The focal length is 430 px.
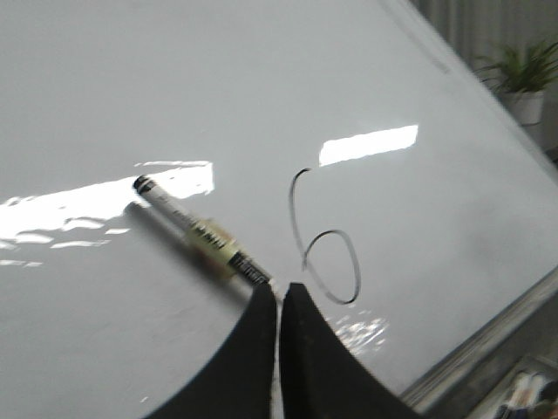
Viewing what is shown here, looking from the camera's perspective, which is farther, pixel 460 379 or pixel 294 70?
pixel 294 70

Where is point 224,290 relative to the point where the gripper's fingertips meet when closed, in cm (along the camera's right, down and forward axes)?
(-3.7, 3.4, 17.6)

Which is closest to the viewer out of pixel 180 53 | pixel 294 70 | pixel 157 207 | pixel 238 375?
pixel 238 375

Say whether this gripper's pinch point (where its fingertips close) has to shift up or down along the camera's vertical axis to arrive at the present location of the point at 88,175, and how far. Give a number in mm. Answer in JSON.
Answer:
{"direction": "up", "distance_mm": 44}

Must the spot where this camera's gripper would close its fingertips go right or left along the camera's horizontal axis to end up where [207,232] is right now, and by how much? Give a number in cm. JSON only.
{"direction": "left", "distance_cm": 4.6}

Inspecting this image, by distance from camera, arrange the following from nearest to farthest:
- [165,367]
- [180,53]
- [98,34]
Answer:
[165,367] → [98,34] → [180,53]

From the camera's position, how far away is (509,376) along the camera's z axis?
50.2cm

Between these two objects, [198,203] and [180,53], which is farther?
[180,53]

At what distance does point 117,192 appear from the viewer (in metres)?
0.293

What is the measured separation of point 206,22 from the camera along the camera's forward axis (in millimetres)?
423

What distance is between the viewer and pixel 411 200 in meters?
0.439

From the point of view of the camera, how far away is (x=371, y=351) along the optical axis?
0.322 meters

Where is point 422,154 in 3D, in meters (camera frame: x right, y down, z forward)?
(0.163, -0.043, 0.493)

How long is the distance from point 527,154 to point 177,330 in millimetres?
560

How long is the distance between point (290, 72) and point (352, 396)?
16.37 inches

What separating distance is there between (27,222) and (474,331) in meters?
0.362

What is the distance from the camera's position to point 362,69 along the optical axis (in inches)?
20.61

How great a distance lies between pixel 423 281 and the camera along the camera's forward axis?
15.13 inches

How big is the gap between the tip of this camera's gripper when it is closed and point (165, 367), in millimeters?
164

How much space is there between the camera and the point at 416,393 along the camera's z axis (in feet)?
1.022

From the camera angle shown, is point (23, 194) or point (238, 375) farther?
point (23, 194)

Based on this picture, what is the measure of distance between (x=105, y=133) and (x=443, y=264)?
0.316 m

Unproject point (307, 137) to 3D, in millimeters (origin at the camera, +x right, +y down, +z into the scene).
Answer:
(27, -53, 414)

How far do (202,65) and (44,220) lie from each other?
0.652ft

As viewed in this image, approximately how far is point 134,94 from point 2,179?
0.381ft

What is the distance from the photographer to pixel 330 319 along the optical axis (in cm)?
31.9

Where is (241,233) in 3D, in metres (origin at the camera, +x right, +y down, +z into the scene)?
(-0.028, 0.031, 0.322)
